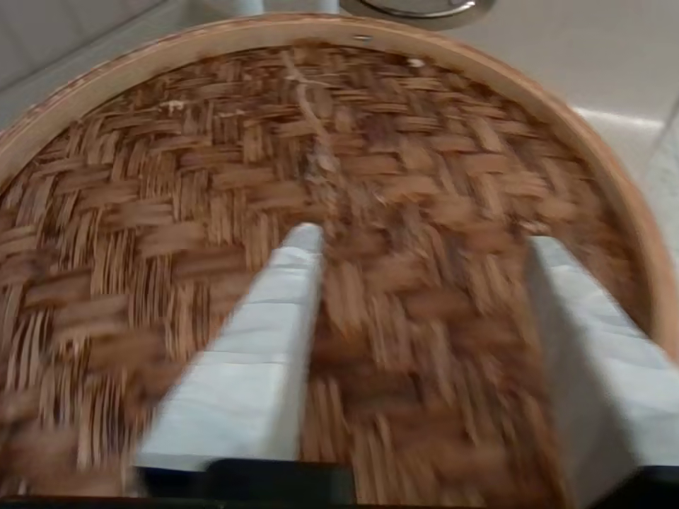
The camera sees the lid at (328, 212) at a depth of 182 millimeters.
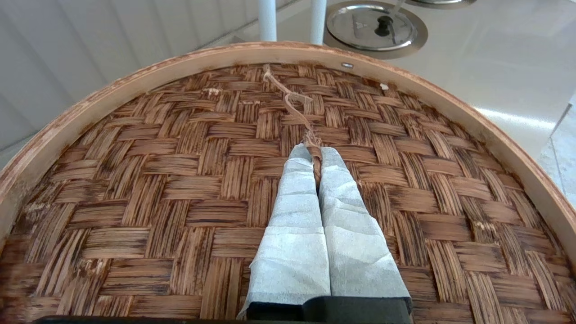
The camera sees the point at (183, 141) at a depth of 165 millimeters.
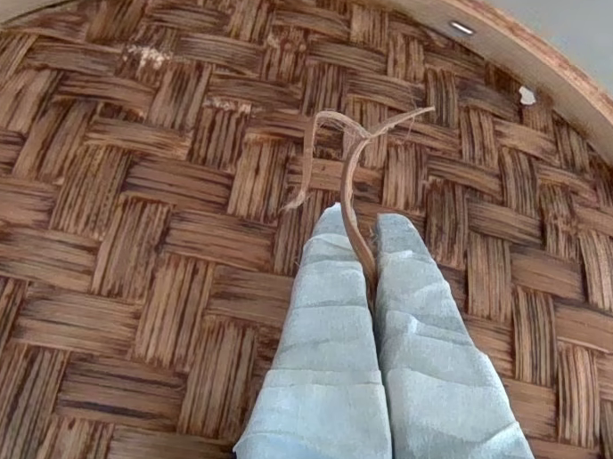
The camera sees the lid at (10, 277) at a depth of 135 millimeters.
